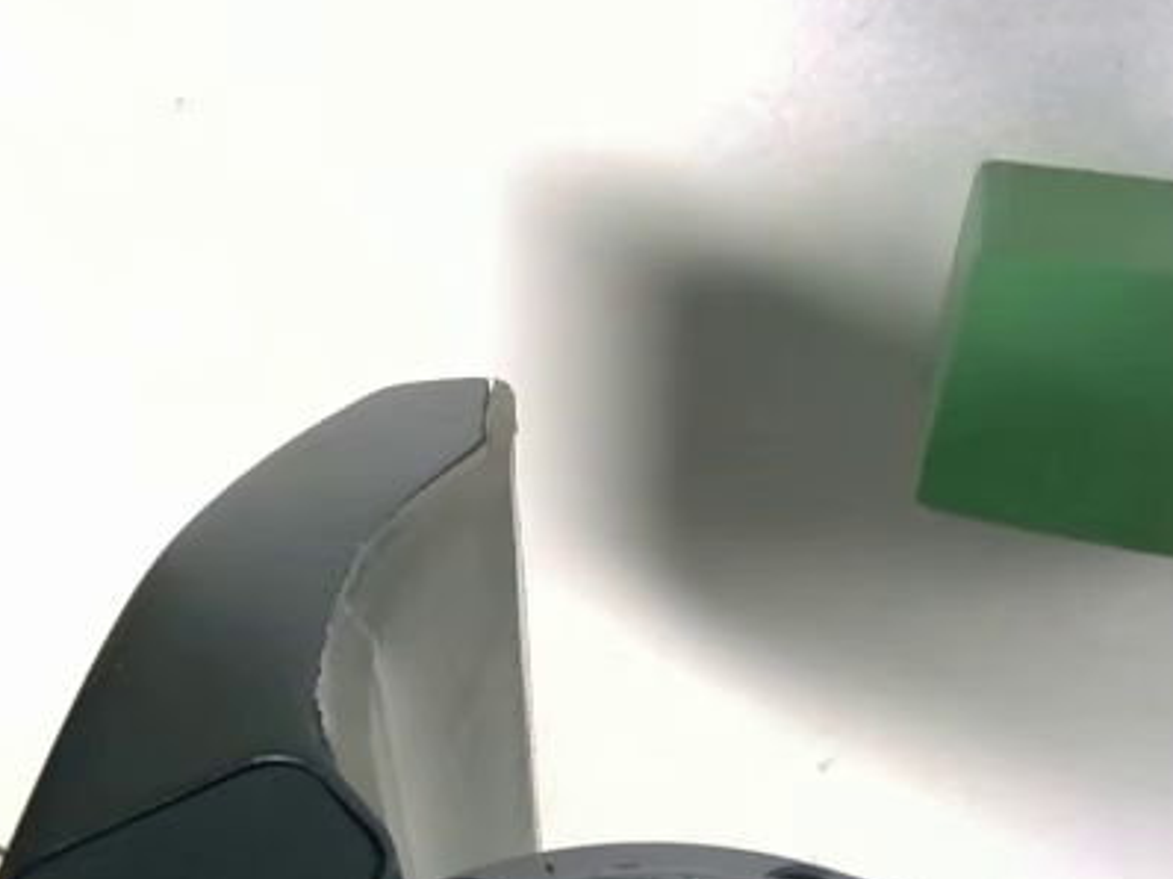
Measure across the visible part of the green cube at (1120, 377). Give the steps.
Actual span ~ 5.3 cm
Endpoints: (1094, 542), (1153, 181)
Span in the image = sqrt((1153 - 1094)**2 + (542 - 181)**2) = 366 px
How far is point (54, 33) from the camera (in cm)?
21.9
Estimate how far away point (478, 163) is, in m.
0.203
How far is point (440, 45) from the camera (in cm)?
19.4
